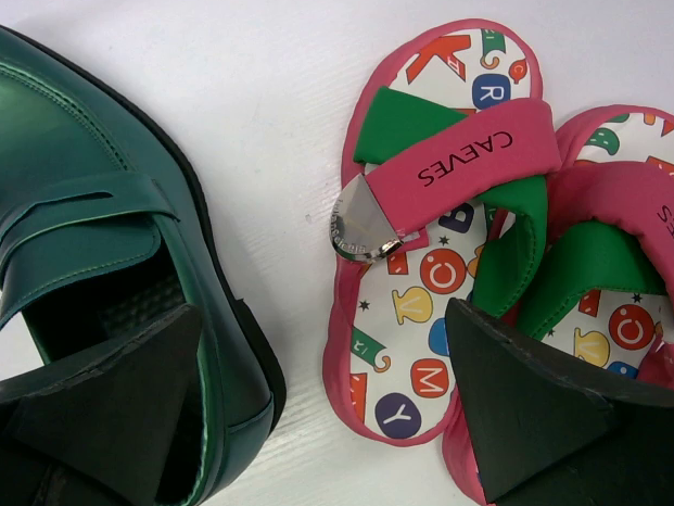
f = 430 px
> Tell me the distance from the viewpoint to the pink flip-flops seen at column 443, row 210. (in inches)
8
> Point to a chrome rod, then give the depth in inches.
Not in view
